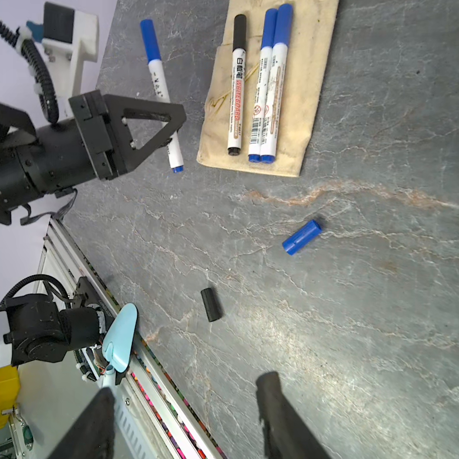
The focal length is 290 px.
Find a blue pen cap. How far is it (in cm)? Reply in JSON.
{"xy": [271, 13], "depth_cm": 28.4}
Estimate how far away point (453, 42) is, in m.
0.20
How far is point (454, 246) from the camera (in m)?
0.20
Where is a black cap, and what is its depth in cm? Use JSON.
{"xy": [239, 28], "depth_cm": 30.9}
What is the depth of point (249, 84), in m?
0.31
